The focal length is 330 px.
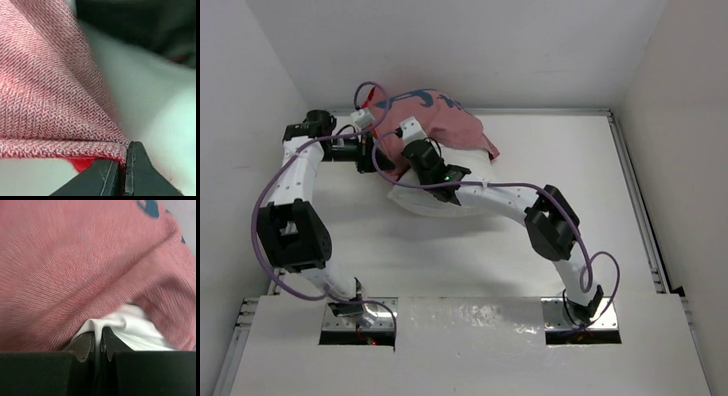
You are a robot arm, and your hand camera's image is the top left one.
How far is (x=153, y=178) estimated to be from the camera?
9.6cm

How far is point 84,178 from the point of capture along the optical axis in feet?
0.32

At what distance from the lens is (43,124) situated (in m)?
0.13

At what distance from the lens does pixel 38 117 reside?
5.21 inches

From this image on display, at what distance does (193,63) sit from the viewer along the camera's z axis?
16.5 cm

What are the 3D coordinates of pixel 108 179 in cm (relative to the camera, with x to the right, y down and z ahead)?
(0.3, 2.5, 9.8)

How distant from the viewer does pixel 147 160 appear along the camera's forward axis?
11.4cm

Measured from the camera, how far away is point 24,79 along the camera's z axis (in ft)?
0.46

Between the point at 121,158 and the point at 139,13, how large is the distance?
0.06m

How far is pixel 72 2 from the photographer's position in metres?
0.16

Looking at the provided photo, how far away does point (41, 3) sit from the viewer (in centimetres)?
16.5

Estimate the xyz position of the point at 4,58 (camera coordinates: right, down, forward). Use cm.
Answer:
(-3.8, -1.6, 14.2)

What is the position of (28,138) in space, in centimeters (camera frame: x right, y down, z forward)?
(-2.7, 1.6, 13.1)

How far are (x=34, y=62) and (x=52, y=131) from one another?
0.03m
